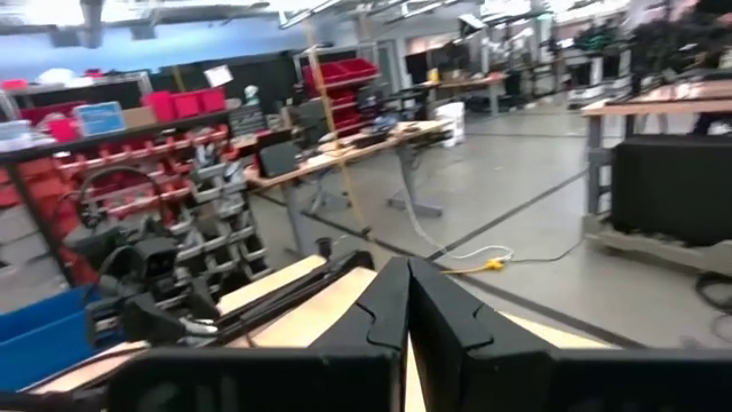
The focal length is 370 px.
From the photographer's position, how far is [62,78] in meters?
3.688

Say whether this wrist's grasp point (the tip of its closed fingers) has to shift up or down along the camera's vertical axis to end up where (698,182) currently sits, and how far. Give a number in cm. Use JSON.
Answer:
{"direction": "up", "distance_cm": 14.8}

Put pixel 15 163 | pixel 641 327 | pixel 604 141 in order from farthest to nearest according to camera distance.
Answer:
pixel 604 141 → pixel 15 163 → pixel 641 327

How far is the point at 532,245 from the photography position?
2.535 meters

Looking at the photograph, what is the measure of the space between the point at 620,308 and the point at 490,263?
744 mm

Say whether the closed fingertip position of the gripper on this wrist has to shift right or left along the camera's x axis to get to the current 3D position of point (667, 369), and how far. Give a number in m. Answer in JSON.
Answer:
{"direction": "right", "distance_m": 0.018}

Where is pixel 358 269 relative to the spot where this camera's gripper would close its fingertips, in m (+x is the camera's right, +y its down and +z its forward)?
(-0.025, 0.077, 0.466)

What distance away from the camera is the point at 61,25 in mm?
4278

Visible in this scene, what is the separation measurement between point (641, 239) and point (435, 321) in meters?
2.550

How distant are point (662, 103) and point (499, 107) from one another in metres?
4.485

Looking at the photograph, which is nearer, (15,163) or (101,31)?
(15,163)

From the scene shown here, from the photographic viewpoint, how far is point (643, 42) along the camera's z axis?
2.408 meters

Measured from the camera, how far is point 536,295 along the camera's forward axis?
2030 millimetres

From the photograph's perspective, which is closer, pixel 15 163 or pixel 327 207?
pixel 15 163

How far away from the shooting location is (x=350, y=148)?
2.735 meters

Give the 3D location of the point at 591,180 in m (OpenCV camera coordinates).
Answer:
(1.581, -0.197, 2.587)

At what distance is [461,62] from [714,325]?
17.419 feet

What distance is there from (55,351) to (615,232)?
3137 mm

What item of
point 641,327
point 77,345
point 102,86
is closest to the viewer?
point 641,327

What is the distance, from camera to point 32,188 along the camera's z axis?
83.64 inches

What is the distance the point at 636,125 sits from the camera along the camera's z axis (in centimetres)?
254.5

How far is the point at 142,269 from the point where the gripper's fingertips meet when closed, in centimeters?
50.2

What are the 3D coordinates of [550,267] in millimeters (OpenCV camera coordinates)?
(1120, 361, 2250)

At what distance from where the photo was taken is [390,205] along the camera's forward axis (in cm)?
378.1

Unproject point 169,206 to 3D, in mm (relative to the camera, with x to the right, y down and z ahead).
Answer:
(-1152, -10, 2140)

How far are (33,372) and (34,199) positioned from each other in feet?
3.188

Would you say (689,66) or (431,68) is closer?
(689,66)
